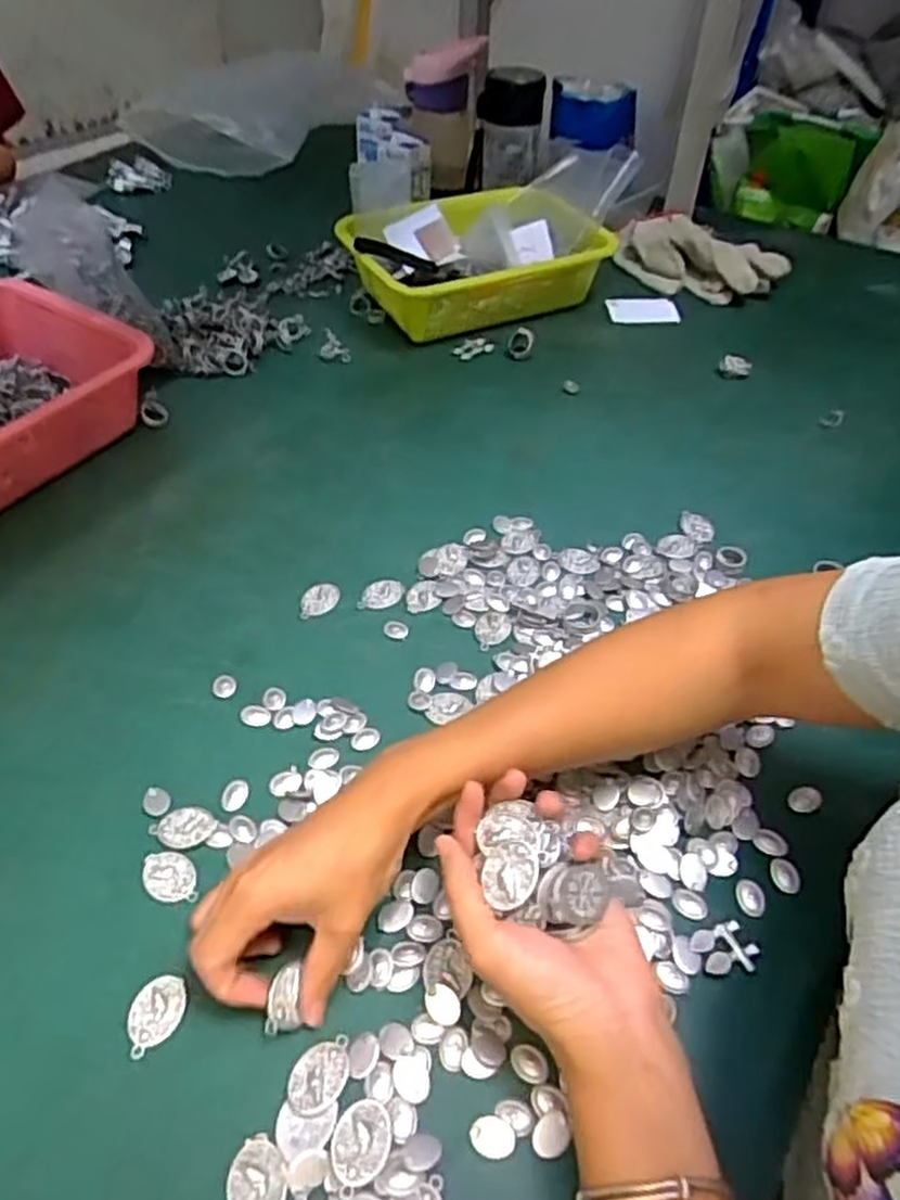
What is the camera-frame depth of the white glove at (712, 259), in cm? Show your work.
Edge pixels: (621, 231), (770, 291)
True size across the view ≈ 18.7 cm
Apparent size = sqrt((770 - 621)^2 + (291 - 231)^2) = 161 px
Focal length ≈ 810 px
Depth = focal length * true size / apparent size = 810 * 18.7 / 161 = 94.1 cm
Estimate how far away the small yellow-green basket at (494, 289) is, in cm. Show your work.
Edge pixels: (362, 283), (618, 239)
True size across the view ≈ 28.4 cm
Apparent size = sqrt((618 - 362)^2 + (283 - 239)^2) = 260 px
Depth = focal length * true size / apparent size = 810 * 28.4 / 260 = 88.5 cm
